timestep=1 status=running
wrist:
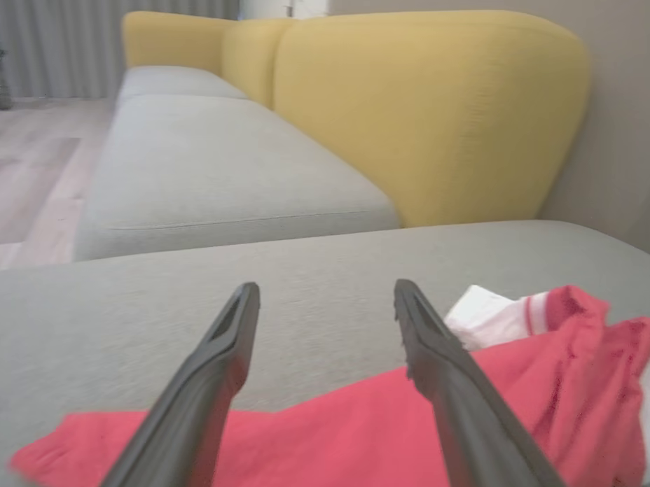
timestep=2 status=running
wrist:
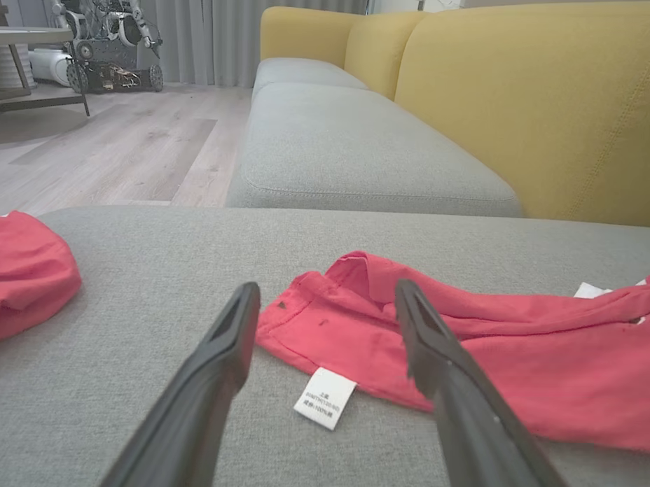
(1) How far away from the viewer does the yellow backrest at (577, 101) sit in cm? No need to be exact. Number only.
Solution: 60
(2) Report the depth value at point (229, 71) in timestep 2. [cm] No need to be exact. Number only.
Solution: 338
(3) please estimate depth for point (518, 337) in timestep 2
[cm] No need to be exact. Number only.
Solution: 22
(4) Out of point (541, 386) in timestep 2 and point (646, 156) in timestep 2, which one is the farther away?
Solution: point (646, 156) in timestep 2
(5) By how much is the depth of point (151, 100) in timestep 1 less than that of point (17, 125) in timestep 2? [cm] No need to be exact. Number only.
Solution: 60
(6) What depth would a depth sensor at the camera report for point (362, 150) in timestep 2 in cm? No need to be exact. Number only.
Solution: 68
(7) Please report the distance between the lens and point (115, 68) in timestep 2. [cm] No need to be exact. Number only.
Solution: 267
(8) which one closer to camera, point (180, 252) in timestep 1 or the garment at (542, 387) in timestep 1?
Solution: garment at (542, 387) in timestep 1
